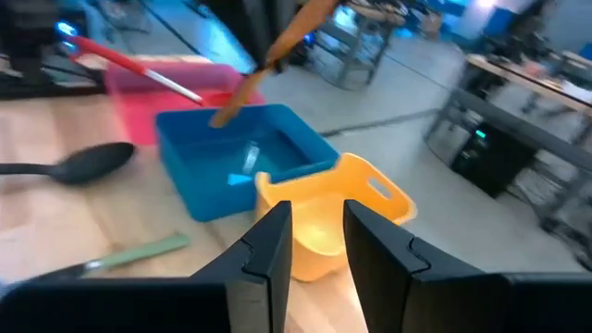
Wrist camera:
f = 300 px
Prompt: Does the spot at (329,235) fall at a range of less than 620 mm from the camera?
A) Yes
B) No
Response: A)

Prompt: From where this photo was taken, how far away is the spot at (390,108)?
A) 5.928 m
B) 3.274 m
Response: B)

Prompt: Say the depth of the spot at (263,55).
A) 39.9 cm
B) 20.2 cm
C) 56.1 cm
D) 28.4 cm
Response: B)

